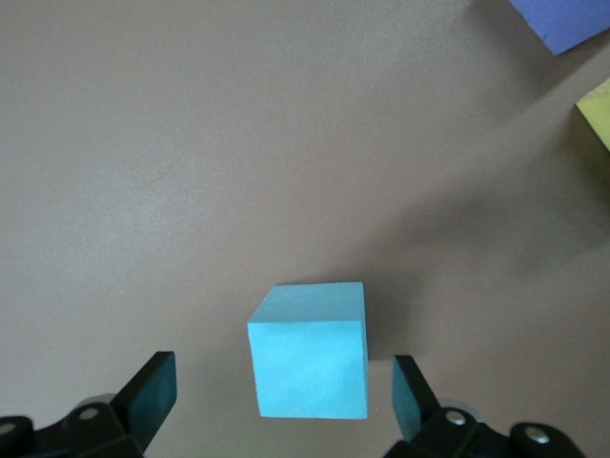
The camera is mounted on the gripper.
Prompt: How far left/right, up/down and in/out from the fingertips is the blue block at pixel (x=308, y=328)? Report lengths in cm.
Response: 1.0 centimetres to the right, then 1.0 centimetres up, then 3.0 centimetres forward

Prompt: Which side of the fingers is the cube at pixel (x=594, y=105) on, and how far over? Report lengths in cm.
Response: 16.1 centimetres to the right

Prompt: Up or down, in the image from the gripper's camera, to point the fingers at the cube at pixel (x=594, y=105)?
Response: up

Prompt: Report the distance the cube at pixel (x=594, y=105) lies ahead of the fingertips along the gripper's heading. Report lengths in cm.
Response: ~4.0 centimetres

